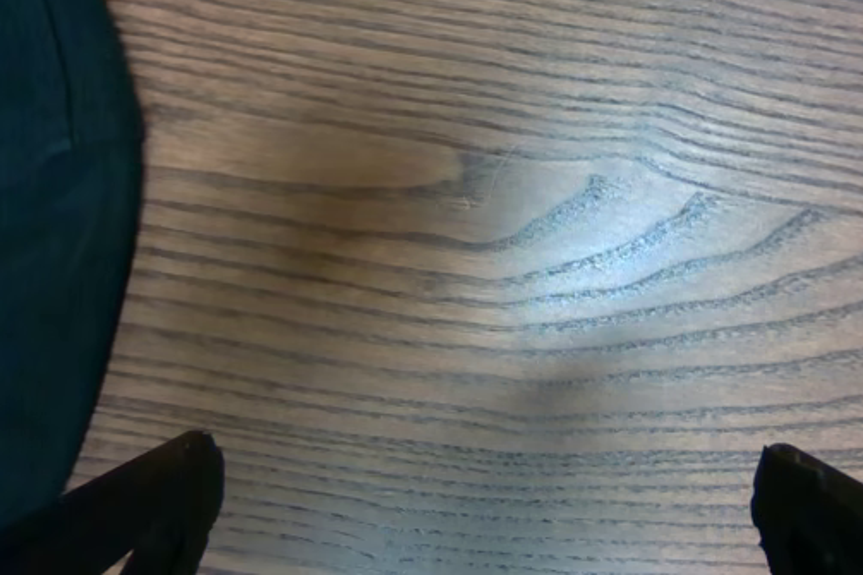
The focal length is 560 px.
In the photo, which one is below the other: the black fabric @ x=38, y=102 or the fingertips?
In the photo, the fingertips are below the black fabric @ x=38, y=102.
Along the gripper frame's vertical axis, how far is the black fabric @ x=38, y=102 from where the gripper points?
In the eye-in-hand camera, the up/down gap between the gripper's aim and the black fabric @ x=38, y=102 is 4.8 cm up.
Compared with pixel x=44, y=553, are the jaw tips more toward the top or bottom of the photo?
The jaw tips are closer to the top edge than pixel x=44, y=553.
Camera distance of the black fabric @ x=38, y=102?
The black fabric @ x=38, y=102 has a depth from the camera of 14.1 cm.
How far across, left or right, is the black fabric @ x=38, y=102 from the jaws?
Taken left-right from the claw, the black fabric @ x=38, y=102 is located 11.6 cm to the left.
